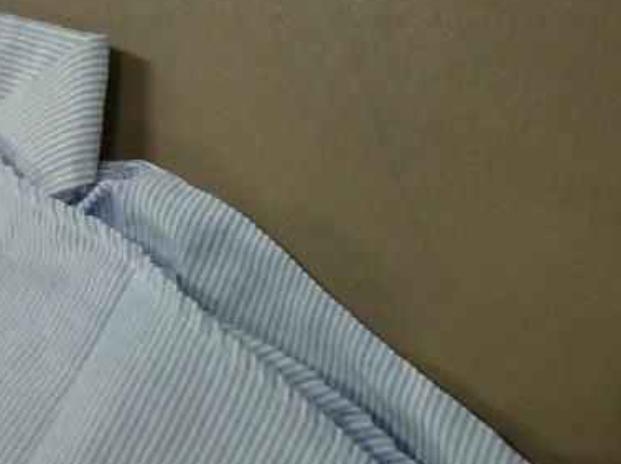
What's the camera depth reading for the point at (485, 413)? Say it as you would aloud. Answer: one hundred sixty-one millimetres
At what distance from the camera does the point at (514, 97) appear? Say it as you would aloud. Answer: one hundred sixty-six millimetres
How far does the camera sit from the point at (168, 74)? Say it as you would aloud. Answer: two hundred twenty millimetres
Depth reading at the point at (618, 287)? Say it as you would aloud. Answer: one hundred forty-nine millimetres
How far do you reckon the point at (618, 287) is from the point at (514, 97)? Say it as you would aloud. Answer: forty-eight millimetres
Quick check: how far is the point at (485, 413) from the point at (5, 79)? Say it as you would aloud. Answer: one hundred seventy-four millimetres
